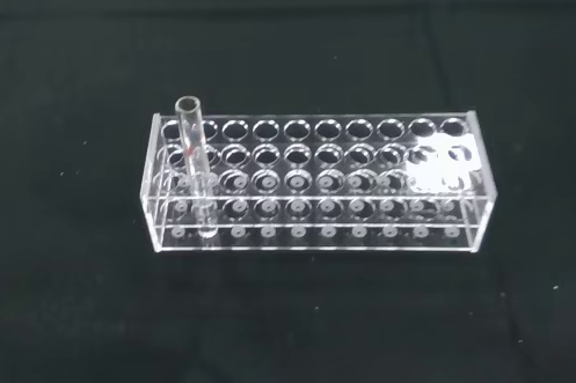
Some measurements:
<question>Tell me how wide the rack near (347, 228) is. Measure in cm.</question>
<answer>10.3 cm</answer>
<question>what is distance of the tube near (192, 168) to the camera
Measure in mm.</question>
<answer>492 mm</answer>
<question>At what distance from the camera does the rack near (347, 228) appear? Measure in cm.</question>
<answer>55.7 cm</answer>
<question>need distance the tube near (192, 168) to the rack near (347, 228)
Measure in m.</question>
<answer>0.143 m</answer>
